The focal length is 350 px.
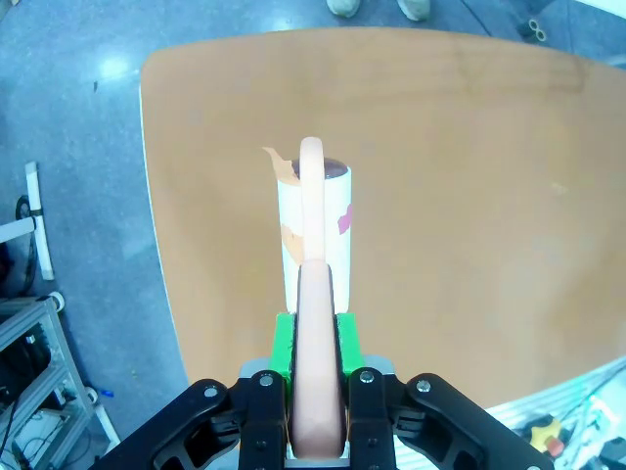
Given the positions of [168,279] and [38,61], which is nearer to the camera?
[168,279]

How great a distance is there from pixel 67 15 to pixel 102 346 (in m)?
1.406

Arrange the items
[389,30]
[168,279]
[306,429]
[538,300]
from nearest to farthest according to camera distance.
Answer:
[306,429] < [389,30] < [168,279] < [538,300]

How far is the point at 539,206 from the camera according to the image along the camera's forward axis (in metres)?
0.446

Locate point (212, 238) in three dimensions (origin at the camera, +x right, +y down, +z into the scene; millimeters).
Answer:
(-122, -4, 427)

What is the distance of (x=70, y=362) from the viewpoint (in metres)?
1.193

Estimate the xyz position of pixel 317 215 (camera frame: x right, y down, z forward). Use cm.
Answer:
(0.3, -1.2, 16.4)

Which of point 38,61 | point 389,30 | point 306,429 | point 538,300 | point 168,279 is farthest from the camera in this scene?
point 38,61

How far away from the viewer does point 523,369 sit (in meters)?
0.509

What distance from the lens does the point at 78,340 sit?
1280 mm

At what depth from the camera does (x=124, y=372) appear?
1326mm

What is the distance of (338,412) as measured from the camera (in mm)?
103

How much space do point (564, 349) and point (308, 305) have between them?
61.8 centimetres

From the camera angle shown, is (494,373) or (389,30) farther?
(494,373)

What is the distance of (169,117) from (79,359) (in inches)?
56.50

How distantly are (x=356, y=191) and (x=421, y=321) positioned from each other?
0.668 feet

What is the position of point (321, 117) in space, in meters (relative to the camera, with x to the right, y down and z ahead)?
(0.012, -0.147, 0.404)

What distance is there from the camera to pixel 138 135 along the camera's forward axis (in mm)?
1116

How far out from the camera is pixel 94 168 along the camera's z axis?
113.6cm

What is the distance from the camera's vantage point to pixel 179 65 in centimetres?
37.7

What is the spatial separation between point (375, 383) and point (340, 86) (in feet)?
1.230

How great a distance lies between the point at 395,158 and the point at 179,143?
0.265m

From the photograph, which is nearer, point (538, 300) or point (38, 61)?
point (538, 300)
